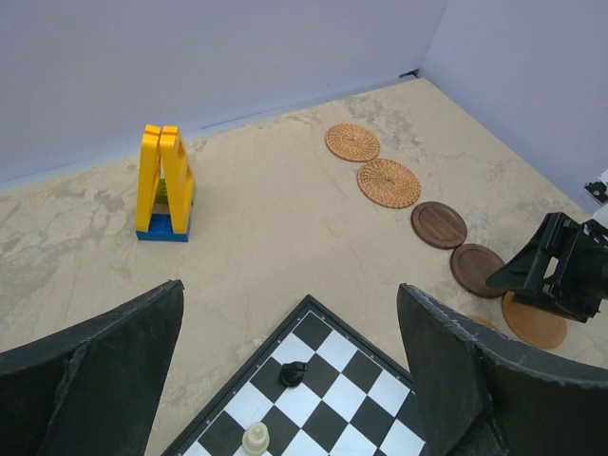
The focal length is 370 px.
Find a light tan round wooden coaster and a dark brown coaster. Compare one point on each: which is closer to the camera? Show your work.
Light tan round wooden coaster: pixel (543, 330), depth ≈ 49.6 cm
Dark brown coaster: pixel (438, 223), depth ≈ 57.8 cm
Compare the depths: 49.6 < 57.8
Answer: light tan round wooden coaster
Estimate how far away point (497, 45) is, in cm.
71.6
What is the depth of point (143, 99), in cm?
55.4
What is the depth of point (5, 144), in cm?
49.2
